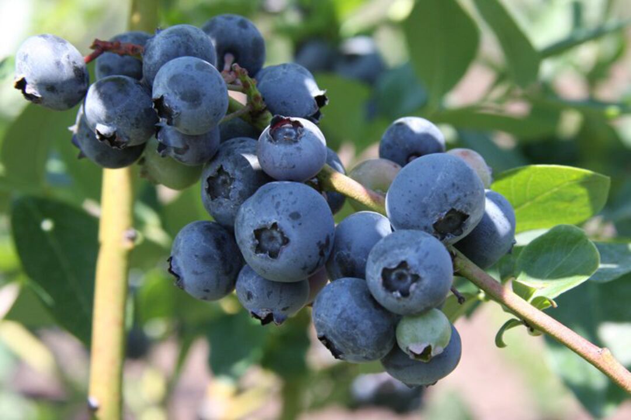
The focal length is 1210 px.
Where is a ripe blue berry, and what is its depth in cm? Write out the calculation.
Position in the image: (436, 197)
Edge pixels: (385, 196), (484, 200)
Size in pixels = sqrt((484 - 385)^2 + (200 - 196)^2) = 99 px
Real size ≈ 1.5 cm
Depth = focal length * real size / size in pixels = 1210 * 1.5 / 99 = 18.3 cm
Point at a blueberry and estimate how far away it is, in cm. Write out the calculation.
Position in the image: (285, 231)
Edge pixels: (274, 182), (297, 280)
Size in pixels = sqrt((297 - 274)^2 + (280 - 182)^2) = 101 px
Real size ≈ 1.5 cm
Depth = focal length * real size / size in pixels = 1210 * 1.5 / 101 = 18.0 cm
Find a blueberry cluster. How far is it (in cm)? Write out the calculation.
Position in the image: (284, 192)
Edge pixels: (34, 37), (458, 335)
Size in pixels = sqrt((458 - 34)^2 + (335 - 37)^2) = 518 px
Real size ≈ 8.3 cm
Depth = focal length * real size / size in pixels = 1210 * 8.3 / 518 = 19.4 cm
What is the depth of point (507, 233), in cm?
19.5
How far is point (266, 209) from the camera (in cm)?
18.4
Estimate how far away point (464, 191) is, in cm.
18.4
